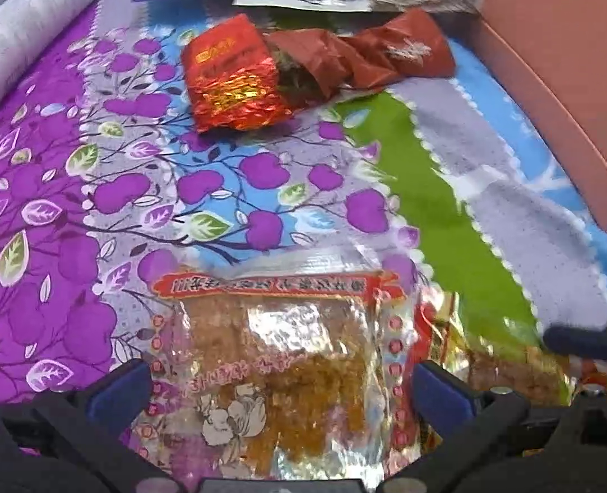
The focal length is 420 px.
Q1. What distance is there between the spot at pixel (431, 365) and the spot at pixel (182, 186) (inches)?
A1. 5.3 in

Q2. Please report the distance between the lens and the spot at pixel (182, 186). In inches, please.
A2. 7.6 in

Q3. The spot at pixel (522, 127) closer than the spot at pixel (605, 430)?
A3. no

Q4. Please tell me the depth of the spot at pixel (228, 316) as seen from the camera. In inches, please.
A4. 6.0 in

